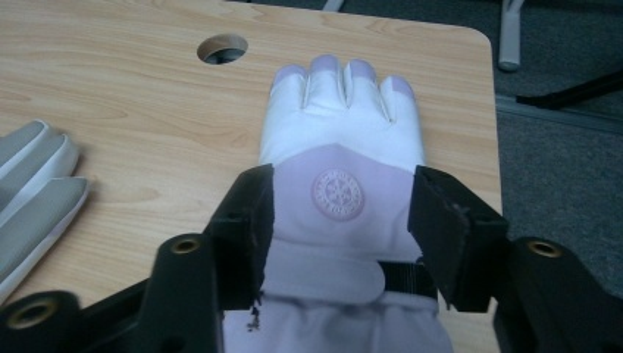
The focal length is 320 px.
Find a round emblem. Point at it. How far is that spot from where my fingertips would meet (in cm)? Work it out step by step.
Where the fingertips would meet: at (336, 200), depth: about 11.2 cm
Round emblem: at (338, 183), depth: about 17.6 cm
Forward = object depth - fingertip depth = 17.6 - 11.2 = 6.4 cm
Right of the fingertips: about 0.7 cm
Down from the fingertips: about -0.5 cm
Straight-line distance = sqrt(forward^2 + right^2 + down^2) = sqrt(6.4^2 + 0.7^2 + (-0.5)^2) = 6.5 cm
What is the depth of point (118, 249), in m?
0.197
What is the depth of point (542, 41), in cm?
125.4
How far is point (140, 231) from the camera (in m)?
0.203
